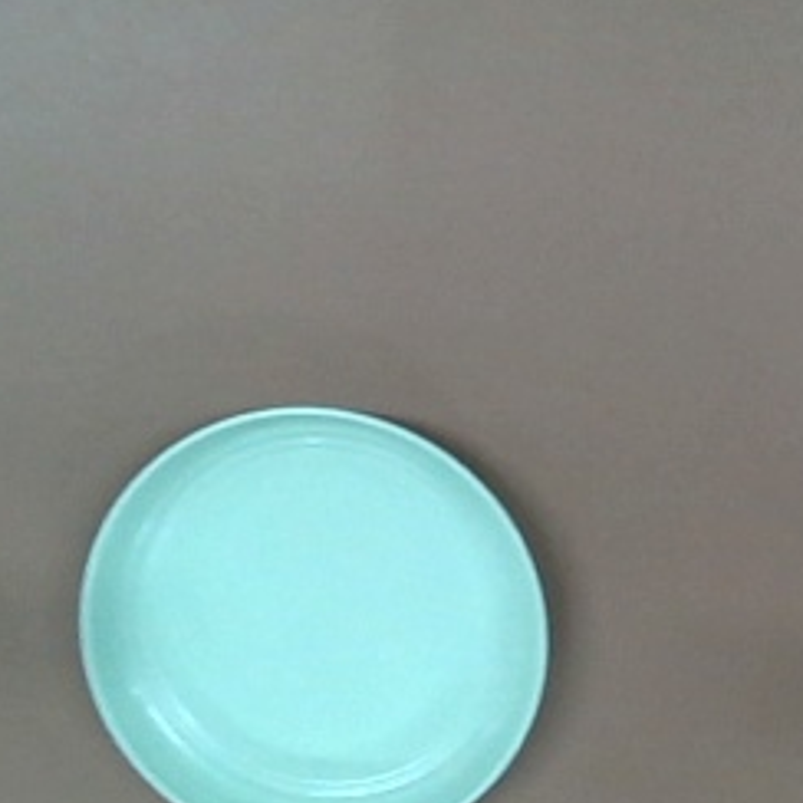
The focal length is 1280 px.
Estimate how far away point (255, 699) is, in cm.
56.6
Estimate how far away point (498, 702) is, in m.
0.553
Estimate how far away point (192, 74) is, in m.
0.527
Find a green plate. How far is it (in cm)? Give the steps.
Pixel: (314, 633)
Opposite edges: (80, 631), (547, 631)
Span in the image = 547 - 80 = 467 px
Physical span ≈ 20.0 cm
Depth = focal length · physical span / span in the image = 1280 · 20.0 / 467 = 54.8 cm
